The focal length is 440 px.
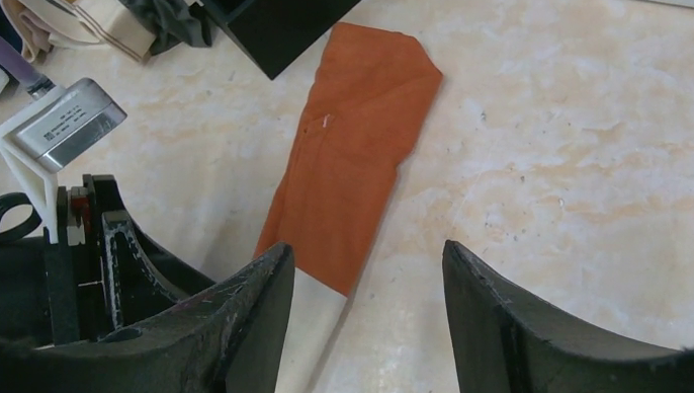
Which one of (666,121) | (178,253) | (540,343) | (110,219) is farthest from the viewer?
(178,253)

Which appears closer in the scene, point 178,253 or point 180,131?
point 178,253

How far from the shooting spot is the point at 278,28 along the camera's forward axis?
346 millimetres

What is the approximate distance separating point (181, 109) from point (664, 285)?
0.397m

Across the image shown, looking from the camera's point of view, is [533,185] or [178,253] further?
[178,253]

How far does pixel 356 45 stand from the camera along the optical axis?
1.178ft

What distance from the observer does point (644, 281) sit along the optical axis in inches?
10.20

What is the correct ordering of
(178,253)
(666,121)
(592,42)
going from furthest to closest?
(178,253) → (592,42) → (666,121)

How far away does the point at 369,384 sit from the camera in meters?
0.289

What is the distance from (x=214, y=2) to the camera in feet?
1.071

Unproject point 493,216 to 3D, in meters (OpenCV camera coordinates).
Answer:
(0.102, 0.014, 0.297)

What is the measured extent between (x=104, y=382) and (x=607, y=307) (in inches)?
11.33

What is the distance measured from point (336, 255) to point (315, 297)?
0.032 metres

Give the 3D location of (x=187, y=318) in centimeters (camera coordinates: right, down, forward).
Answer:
(-3.0, 2.3, 8.5)

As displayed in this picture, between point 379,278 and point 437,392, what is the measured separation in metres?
0.082

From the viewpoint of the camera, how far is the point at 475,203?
303 millimetres

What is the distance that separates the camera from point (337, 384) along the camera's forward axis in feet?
0.967

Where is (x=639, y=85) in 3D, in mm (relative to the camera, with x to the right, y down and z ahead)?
(209, -79, 294)

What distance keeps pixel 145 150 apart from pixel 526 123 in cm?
32.2

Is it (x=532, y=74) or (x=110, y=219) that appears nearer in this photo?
(x=110, y=219)

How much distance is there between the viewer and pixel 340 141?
13.29 inches

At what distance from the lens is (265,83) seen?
38.5 cm

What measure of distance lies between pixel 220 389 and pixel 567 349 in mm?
60
